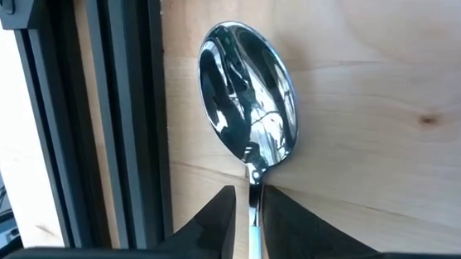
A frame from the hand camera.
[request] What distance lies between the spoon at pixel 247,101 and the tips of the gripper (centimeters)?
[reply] roughly 4.1 centimeters
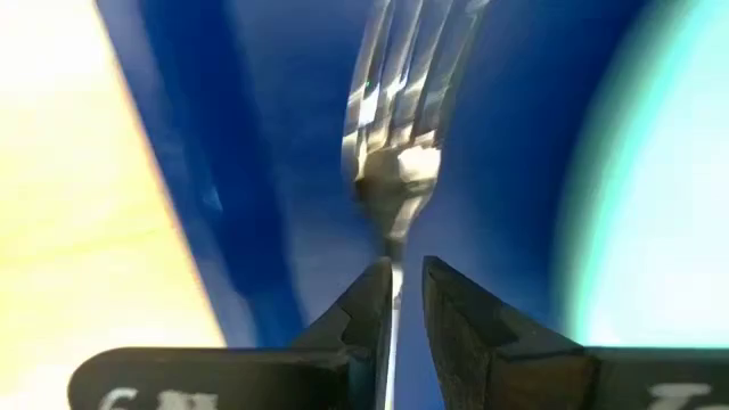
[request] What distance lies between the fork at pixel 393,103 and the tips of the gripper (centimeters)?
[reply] roughly 4.9 centimeters
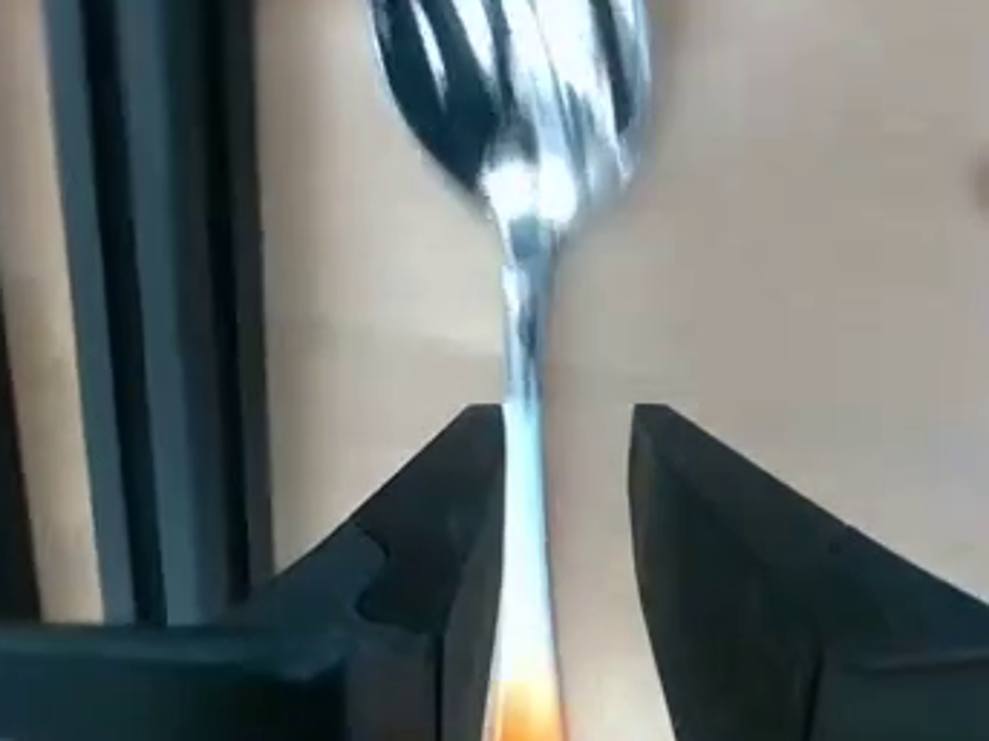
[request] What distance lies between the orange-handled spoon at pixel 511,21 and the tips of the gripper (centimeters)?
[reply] roughly 5.1 centimeters
